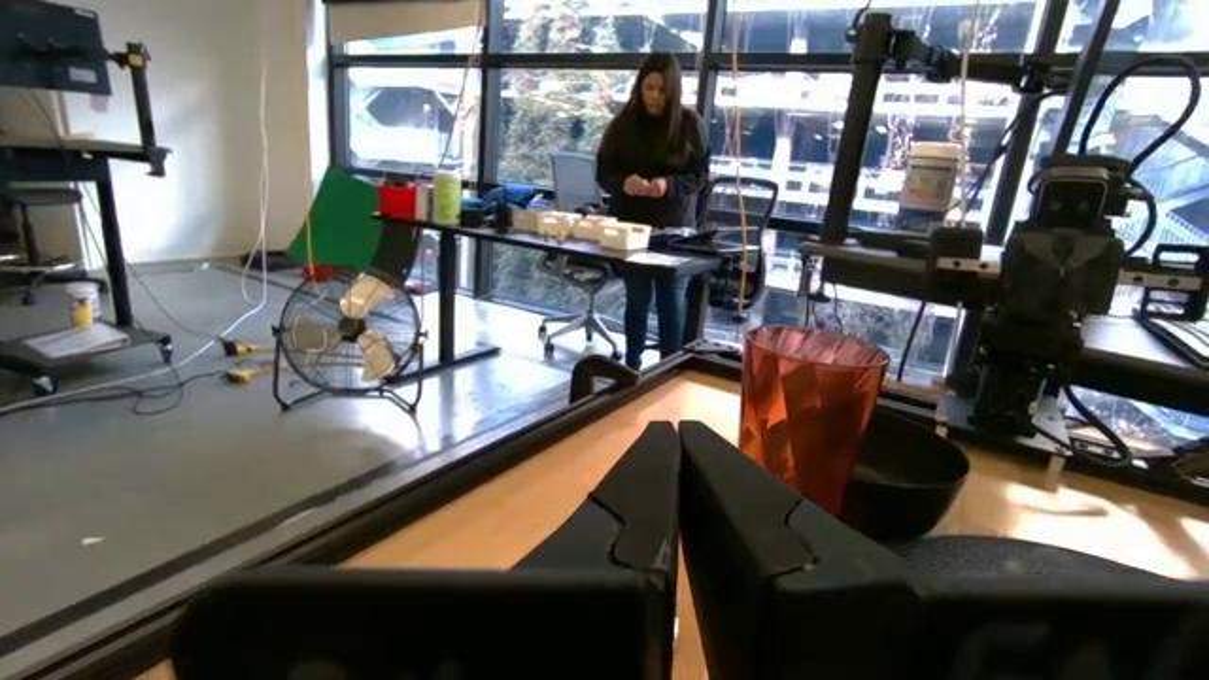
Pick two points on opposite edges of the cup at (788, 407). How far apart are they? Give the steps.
Actual size ≈ 7.9 cm
Edges: (741, 392), (863, 432)
Apparent size = √((863 − 741)² + (432 − 392)²) = 128 px
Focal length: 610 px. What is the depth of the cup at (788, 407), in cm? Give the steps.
Distance from the camera = focal length × actual size / apparent size = 610 × 7.9 / 128 = 37.6 cm
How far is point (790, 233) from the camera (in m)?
3.431
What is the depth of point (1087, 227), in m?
0.496
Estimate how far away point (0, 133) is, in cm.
276.7
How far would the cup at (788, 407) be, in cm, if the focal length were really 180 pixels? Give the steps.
Distance from the camera = focal length × actual size / apparent size = 180 × 7.9 / 128 = 11.1 cm
